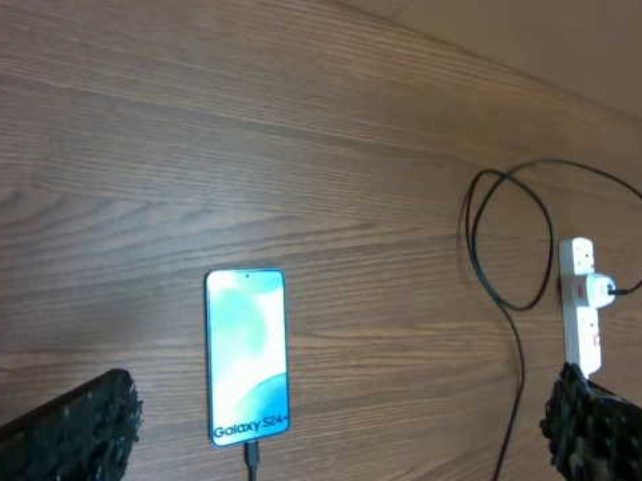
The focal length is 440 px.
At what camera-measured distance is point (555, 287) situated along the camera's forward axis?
0.650m

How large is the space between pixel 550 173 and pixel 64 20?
2.151 feet

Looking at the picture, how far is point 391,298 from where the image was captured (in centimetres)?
50.4

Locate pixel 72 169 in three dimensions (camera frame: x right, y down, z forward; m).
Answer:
(-0.202, -0.059, 0.368)

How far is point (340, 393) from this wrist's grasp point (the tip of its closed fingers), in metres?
0.390

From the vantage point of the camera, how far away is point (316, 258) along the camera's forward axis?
46.4cm

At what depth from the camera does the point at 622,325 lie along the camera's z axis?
73.3 centimetres

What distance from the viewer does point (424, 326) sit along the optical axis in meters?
0.523

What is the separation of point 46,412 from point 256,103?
1.343 ft

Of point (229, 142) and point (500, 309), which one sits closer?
point (229, 142)

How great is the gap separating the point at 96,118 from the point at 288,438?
34.3 centimetres

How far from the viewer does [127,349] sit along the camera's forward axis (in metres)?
0.374

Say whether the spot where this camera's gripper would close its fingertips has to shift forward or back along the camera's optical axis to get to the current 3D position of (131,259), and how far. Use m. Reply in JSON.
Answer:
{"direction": "forward", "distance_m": 0.287}

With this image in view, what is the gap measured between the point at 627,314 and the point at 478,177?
0.433m

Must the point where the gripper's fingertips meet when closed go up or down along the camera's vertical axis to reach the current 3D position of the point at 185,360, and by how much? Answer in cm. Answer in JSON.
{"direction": "down", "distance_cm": 7.3}

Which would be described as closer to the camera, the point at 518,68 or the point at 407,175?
the point at 407,175

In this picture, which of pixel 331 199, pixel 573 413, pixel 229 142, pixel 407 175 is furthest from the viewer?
pixel 407 175

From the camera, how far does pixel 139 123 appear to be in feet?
1.296

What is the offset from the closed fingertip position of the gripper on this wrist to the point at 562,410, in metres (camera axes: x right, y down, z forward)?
(0.047, 0.003, -0.005)

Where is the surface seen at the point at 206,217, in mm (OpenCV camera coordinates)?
(-106, -22, 415)

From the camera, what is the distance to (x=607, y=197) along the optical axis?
0.745 meters

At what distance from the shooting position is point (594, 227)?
2.350 ft

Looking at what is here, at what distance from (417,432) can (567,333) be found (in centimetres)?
31.5

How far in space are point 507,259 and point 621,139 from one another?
419mm

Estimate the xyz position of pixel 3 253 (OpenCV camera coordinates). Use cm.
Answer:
(-23.9, 1.0, 34.2)

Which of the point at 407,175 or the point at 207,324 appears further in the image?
the point at 407,175

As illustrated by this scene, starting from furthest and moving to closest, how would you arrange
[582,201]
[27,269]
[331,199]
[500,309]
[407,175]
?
[582,201] → [500,309] → [407,175] → [331,199] → [27,269]
